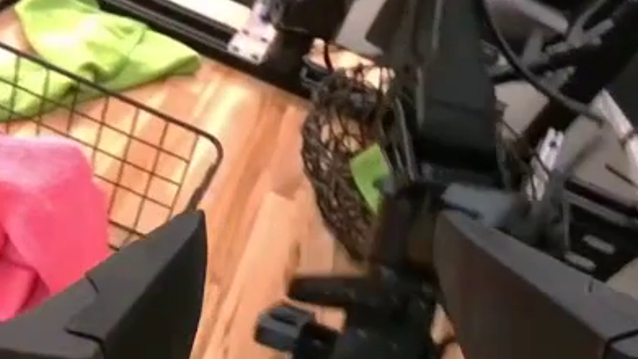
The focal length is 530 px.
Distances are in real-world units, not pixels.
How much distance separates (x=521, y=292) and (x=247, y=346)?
1.410 feet

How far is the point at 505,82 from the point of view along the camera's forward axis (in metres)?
0.702

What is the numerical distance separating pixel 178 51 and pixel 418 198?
19.14 inches

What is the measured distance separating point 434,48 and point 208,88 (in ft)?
1.371

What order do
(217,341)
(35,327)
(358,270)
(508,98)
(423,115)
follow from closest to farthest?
1. (35,327)
2. (423,115)
3. (217,341)
4. (358,270)
5. (508,98)

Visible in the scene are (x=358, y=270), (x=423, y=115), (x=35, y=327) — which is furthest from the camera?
(x=358, y=270)

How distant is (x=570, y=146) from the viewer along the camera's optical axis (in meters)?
0.751

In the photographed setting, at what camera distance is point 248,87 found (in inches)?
29.16

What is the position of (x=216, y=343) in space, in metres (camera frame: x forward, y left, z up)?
(0.466, 0.091, -0.143)

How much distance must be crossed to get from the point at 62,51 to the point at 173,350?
0.634m

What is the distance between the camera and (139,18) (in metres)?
0.744

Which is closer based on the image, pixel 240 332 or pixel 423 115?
pixel 423 115

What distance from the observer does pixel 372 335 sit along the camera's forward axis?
33.2 cm

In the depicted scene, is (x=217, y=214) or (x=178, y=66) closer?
(x=217, y=214)

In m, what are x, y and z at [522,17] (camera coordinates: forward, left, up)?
(2.042, -0.776, 0.622)

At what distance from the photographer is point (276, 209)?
59.7 cm

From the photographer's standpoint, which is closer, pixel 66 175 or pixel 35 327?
pixel 35 327

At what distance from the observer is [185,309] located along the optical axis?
88mm

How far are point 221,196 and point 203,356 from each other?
0.182 m

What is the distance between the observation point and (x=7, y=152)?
1.274 ft

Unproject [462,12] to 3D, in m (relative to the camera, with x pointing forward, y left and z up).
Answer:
(0.366, -0.098, 0.115)

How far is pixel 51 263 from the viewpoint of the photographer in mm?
381

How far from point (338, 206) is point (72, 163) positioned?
265 mm
